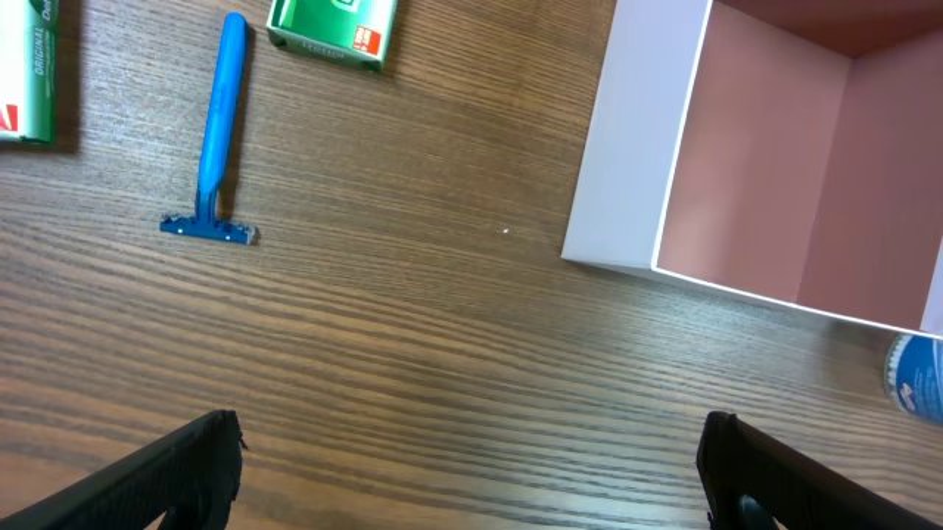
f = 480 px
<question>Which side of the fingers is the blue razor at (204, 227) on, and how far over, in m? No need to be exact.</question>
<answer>0.13 meters to the left, approximately.</answer>
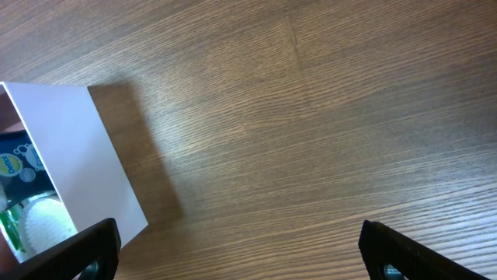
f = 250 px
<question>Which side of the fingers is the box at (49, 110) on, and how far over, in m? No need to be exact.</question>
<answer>0.20 meters to the left, approximately.</answer>
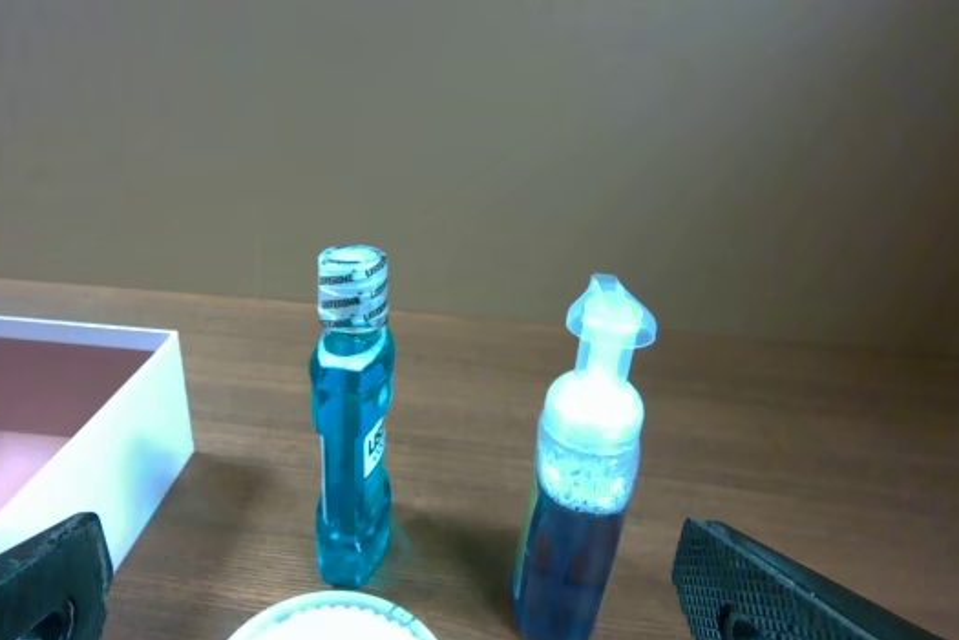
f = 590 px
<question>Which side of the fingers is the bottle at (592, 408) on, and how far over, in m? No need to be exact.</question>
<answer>0.08 meters to the right, approximately.</answer>
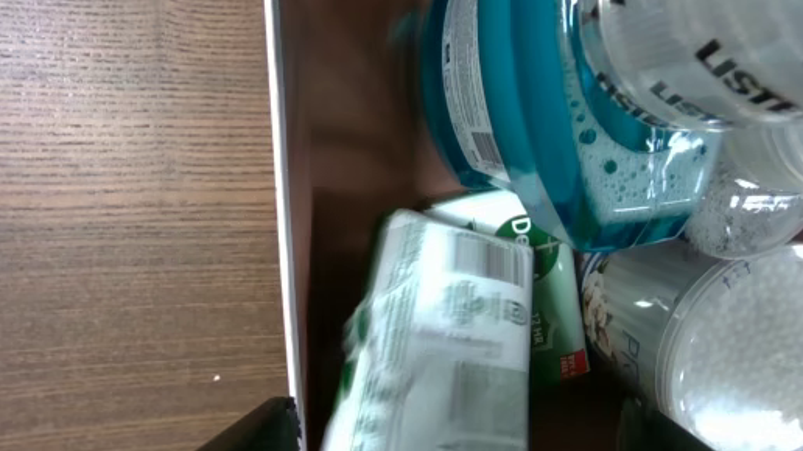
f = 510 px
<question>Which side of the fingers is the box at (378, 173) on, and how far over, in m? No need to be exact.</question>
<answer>0.03 meters to the left, approximately.</answer>
